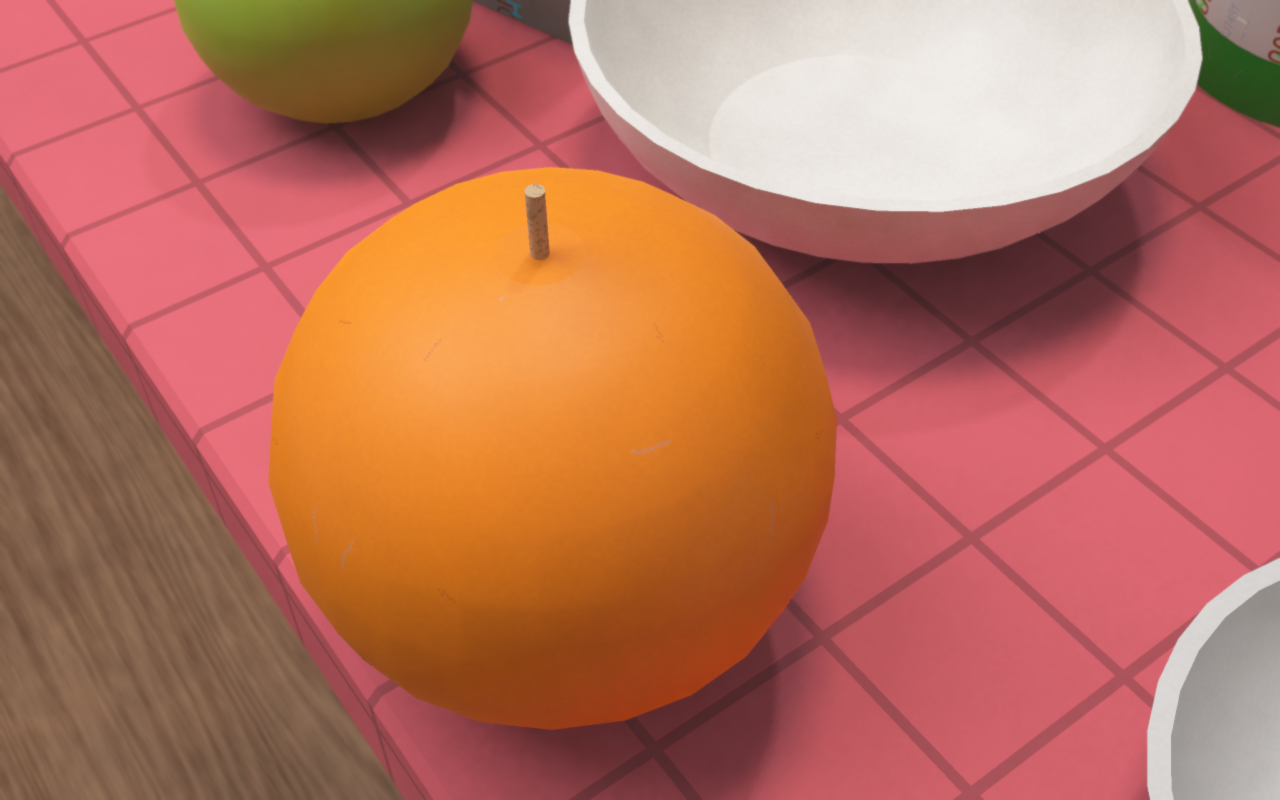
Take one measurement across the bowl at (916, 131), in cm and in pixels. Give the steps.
True span ≈ 10.1 cm
Edges: (614, 131), (1168, 131)
Span in pixels = 1168 - 614 = 554 px
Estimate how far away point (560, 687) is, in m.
0.178
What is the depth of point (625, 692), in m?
0.181
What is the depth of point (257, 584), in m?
1.313
